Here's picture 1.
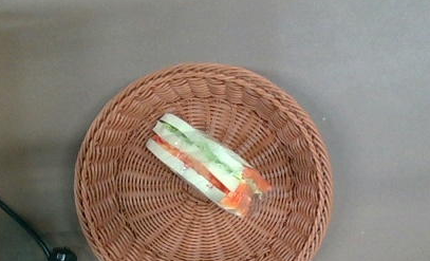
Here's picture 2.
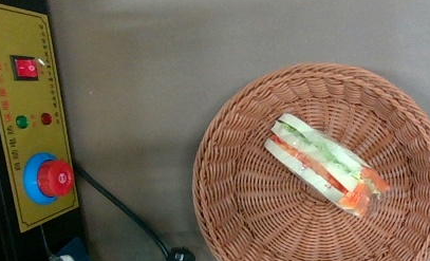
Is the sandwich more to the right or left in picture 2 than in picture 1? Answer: right
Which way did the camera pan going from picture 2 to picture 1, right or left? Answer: right
